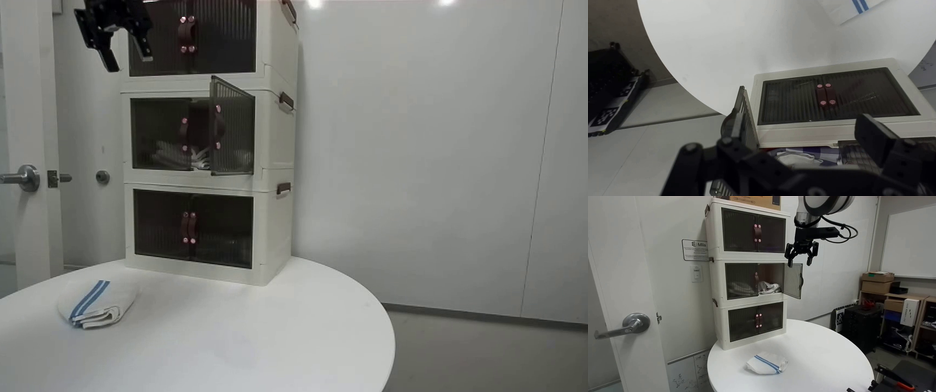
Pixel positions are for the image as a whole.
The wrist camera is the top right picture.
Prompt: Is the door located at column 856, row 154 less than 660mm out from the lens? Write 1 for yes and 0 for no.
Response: 1

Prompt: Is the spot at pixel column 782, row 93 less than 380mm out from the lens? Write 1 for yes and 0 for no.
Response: 0

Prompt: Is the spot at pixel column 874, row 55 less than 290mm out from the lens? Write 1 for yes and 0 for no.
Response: 0

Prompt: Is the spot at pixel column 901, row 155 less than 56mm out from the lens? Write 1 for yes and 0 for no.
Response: 0

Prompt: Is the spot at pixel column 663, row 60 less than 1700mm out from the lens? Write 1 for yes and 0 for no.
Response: 1

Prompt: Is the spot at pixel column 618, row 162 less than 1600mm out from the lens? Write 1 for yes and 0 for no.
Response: 1

